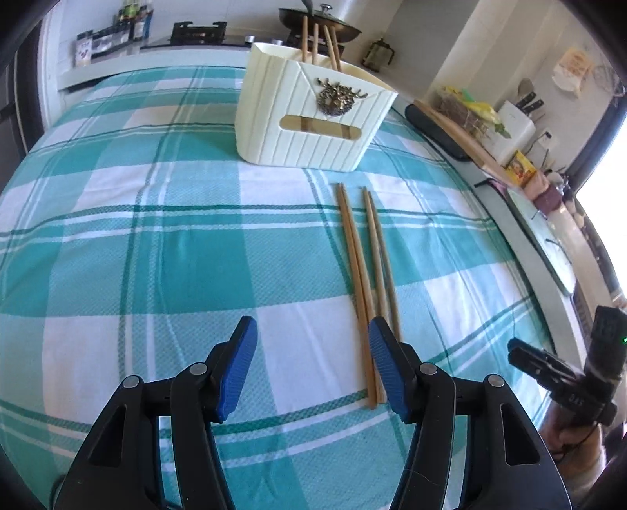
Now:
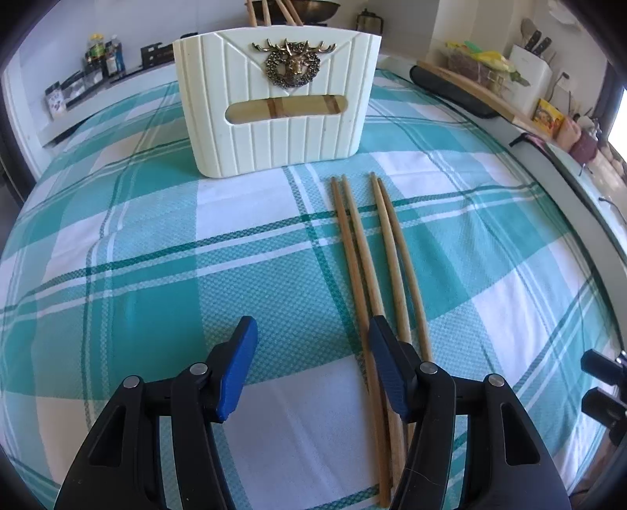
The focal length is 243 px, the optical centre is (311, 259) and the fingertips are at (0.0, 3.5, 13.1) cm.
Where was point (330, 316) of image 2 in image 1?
[334, 269]
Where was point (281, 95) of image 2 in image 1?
[320, 118]
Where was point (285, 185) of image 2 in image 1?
[305, 181]
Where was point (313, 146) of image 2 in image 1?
[328, 159]
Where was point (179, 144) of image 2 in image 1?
[216, 127]
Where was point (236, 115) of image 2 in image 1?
[286, 123]
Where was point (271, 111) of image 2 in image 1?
[302, 125]
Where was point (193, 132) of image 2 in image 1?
[248, 125]
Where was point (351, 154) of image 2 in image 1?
[351, 170]
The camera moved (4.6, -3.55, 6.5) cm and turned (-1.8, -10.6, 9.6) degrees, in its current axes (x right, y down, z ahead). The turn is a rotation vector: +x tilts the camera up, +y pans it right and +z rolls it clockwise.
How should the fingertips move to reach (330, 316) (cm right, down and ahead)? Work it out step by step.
Same point in image 1: (334, 269)
Lens distortion: small
With the camera's turn undone = (334, 269) rotated by (1.8, 10.6, -9.6) degrees = (381, 254)
Parallax in y = 254 − 316 = -62 px
Pixels from centre = 254 − 259 = -5 px
Depth = (focal length × move down − pixels from centre × move ahead) ÷ parallax = (243 × (-3.55) − (-5) × 6.5) ÷ (-62) = (-862.65 − (-32.5)) ÷ (-62) = -830.15 ÷ (-62) = 13.4 cm
Right of the camera = (x − centre x) × depth ÷ focal length = (330 − 311) × 13.4 ÷ 243 = 1.0 cm
Down from the camera = (y − centre y) × depth ÷ focal length = (316 − 259) × 13.4 ÷ 243 = 3.1 cm
Offset = (right, down, depth) − fingertips = (1.0, 3.1, 13.4) − (0.0, 3.5, 13.1) = (1.0, -0.4, 0.3) cm
If I closed now, would that point be between the fingertips? yes
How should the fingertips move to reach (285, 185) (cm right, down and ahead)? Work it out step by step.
Same point in image 1: (305, 181)
Lens distortion: small
With the camera's turn undone = (305, 181) rotated by (1.8, 10.6, -9.6) degrees = (336, 170)
Parallax in x = 336 − 285 = 51 px
Pixels from centre = 336 − 311 = 25 px
Depth = (focal length × move right − pixels from centre × move ahead) ÷ parallax = (243 × 4.6 − 25 × 6.5) ÷ 51 = (1117.8 − 162.5) ÷ 51 = 955.3 ÷ 51 = 18.7 cm
Right of the camera ≈ -2.0 cm
Down from the camera ≈ -5.9 cm
Offset = (right, down, depth) − fingertips = (-2.0, -5.9, 18.7) − (0.0, 3.5, 13.1) = (-2.0, -9.4, 5.6) cm
If I closed now, would that point be between the fingertips? no
